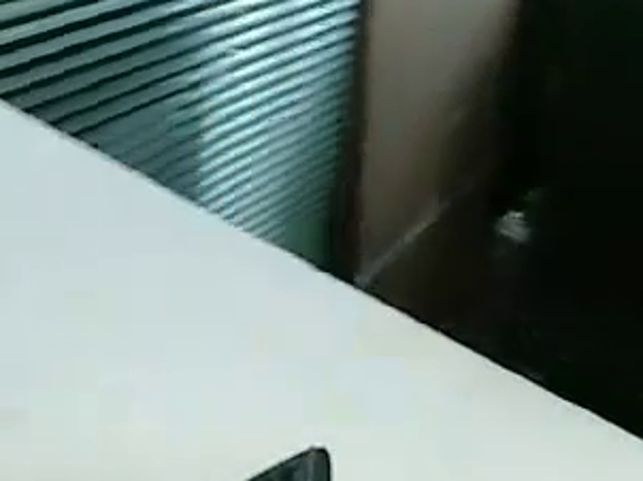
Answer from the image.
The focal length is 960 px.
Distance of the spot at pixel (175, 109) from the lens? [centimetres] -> 109.3 cm
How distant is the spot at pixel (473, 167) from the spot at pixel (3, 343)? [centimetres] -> 123.7 cm
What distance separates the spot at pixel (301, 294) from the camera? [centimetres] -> 57.1 cm
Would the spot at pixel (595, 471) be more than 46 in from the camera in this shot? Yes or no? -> no
